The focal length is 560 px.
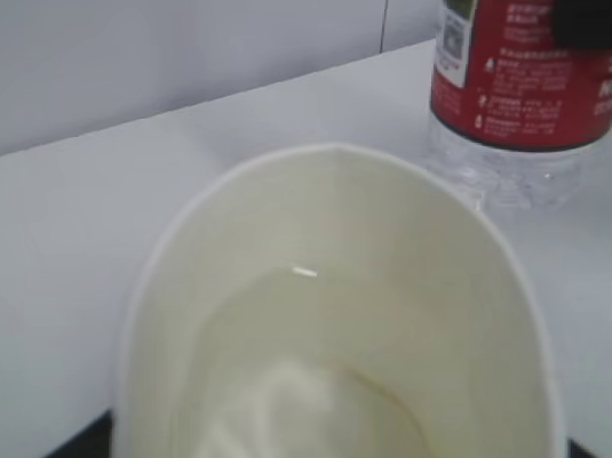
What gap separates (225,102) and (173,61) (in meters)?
0.045

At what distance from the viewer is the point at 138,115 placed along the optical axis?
15.89 inches

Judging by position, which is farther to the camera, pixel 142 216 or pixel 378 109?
pixel 378 109

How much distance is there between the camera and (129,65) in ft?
1.243

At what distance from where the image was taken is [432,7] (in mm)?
530

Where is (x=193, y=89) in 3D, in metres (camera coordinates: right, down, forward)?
(-0.083, -0.103, 0.420)

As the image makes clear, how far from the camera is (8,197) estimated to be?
29.6cm

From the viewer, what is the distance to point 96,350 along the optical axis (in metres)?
0.223

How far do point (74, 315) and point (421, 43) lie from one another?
1.349ft

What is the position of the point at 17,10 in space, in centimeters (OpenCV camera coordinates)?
(-16.2, -12.3, 32.2)

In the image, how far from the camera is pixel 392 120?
390 millimetres

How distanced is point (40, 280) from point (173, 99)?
7.95 inches

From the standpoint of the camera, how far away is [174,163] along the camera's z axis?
32.9 centimetres

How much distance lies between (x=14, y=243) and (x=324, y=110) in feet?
0.713

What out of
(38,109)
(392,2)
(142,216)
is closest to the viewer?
(142,216)

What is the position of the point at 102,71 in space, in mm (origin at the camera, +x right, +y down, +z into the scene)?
(-132, -102, 370)

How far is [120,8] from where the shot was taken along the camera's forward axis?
355 millimetres

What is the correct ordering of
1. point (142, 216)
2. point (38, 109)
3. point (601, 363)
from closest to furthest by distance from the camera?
point (601, 363)
point (142, 216)
point (38, 109)

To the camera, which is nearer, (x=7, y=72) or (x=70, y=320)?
(x=70, y=320)

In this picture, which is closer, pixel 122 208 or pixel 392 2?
pixel 122 208

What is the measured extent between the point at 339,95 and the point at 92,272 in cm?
23.5

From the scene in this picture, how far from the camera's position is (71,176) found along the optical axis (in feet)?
1.031
